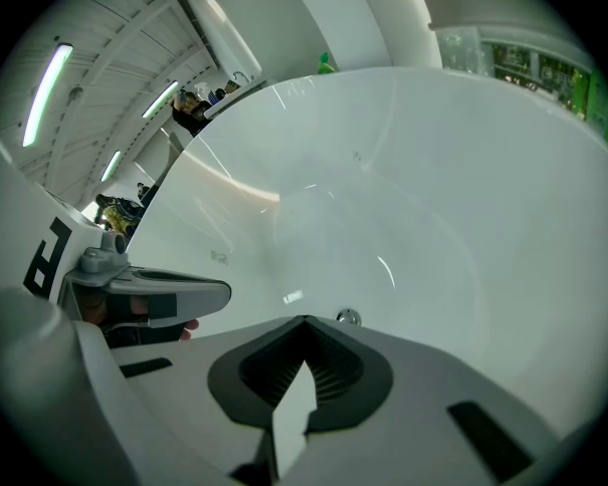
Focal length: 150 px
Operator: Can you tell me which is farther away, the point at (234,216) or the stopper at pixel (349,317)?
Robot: the point at (234,216)
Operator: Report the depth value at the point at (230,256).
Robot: 47.3 cm
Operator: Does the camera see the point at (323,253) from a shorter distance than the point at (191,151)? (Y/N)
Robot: Y
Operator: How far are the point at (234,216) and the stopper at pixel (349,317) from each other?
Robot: 58.8 cm
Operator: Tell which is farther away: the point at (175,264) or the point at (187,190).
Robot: the point at (187,190)
